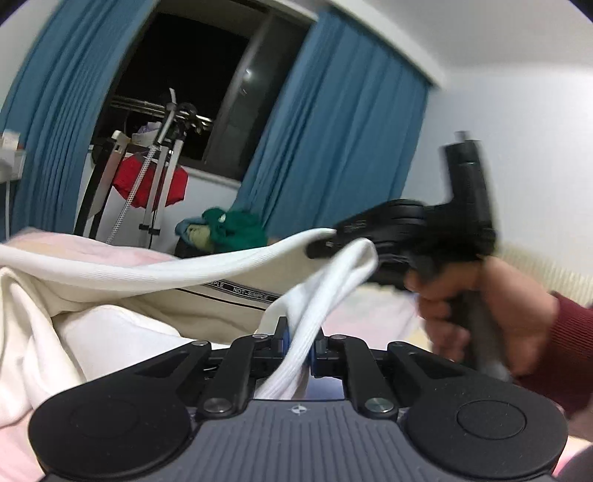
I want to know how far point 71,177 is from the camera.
129.4cm
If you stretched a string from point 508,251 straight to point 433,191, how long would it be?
91.0cm
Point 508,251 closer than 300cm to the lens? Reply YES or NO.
YES
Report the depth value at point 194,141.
186.8cm
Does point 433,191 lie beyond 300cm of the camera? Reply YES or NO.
NO
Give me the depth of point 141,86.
156.7cm
